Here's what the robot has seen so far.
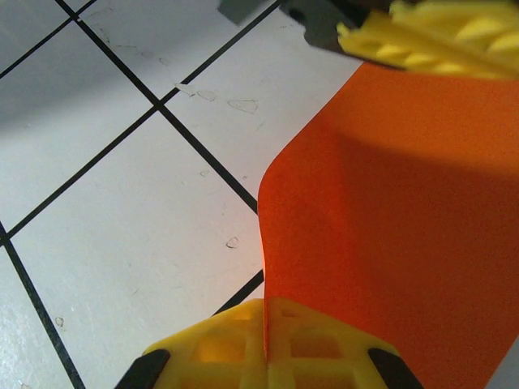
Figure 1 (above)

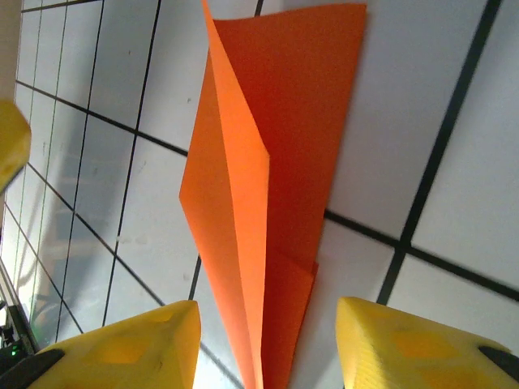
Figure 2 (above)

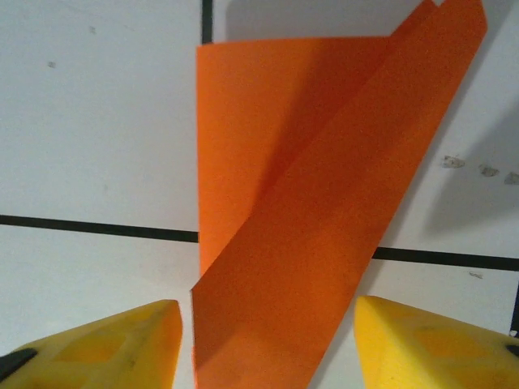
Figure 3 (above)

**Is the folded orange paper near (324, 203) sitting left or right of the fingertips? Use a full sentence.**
Compared with the jaws, the folded orange paper near (324, 203) is off to the right.

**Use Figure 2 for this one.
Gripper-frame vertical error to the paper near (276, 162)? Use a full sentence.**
The up/down move of the end effector in its own frame that lines it up with the paper near (276, 162) is 0.9 in up.

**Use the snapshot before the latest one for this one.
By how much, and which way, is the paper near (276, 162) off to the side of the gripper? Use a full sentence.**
The left-right offset of the paper near (276, 162) with respect to the end effector is 0.2 in to the right.

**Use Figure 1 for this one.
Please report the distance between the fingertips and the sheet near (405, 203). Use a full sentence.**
From the end effector fingertips to the sheet near (405, 203) it is 2.7 in.

